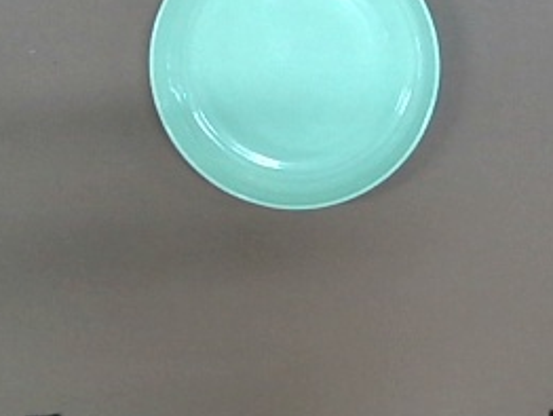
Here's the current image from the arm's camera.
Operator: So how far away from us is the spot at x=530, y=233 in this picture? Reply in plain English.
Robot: Maybe 589mm.
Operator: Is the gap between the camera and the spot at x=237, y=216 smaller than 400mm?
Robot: No.
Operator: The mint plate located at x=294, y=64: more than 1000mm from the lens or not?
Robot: No.
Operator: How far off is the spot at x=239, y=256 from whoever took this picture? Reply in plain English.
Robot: Maybe 621mm.
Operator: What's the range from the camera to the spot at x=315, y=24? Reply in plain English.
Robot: Around 565mm.
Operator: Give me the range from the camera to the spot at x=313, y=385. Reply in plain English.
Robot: Estimated at 642mm.
